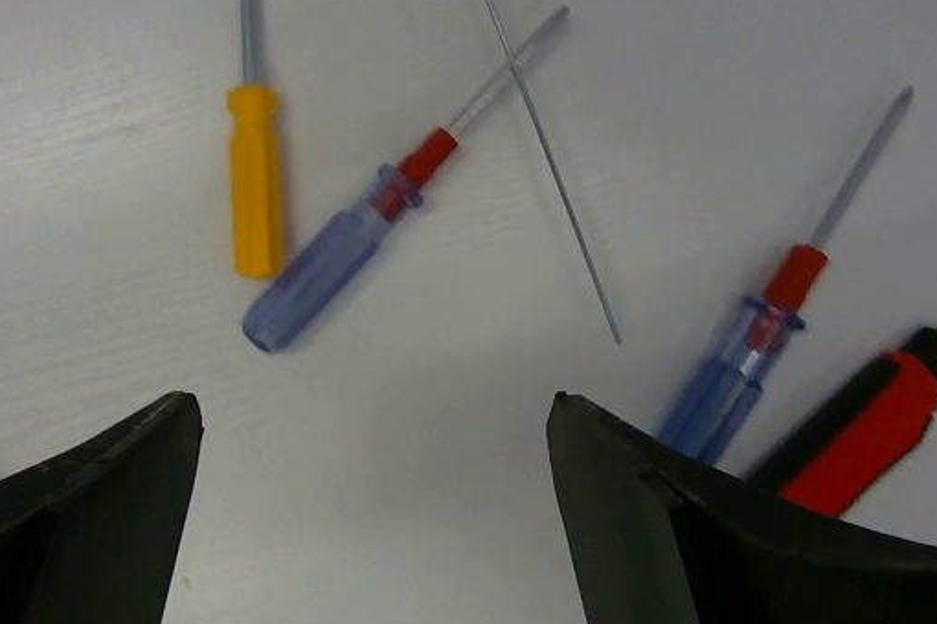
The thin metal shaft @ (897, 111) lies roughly 0.25 m from the fingertips.
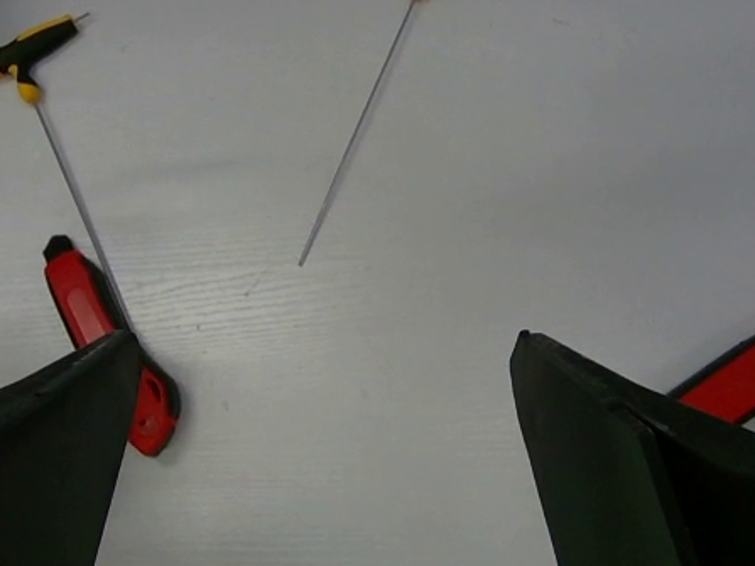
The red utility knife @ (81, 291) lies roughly 0.29 m from the fingertips.
